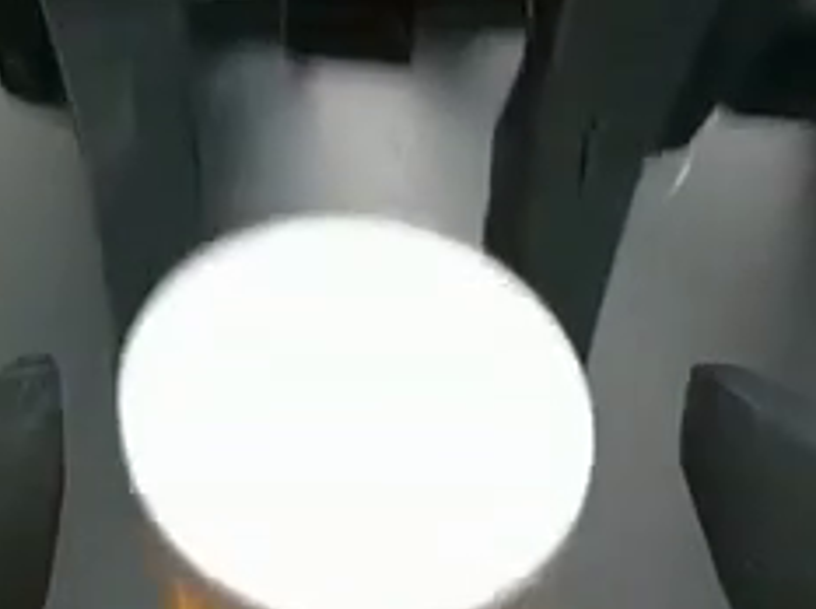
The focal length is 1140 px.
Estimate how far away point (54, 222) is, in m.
0.42
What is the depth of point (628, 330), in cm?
35.5
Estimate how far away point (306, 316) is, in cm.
11.3
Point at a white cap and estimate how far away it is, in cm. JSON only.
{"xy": [358, 432], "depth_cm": 10.4}
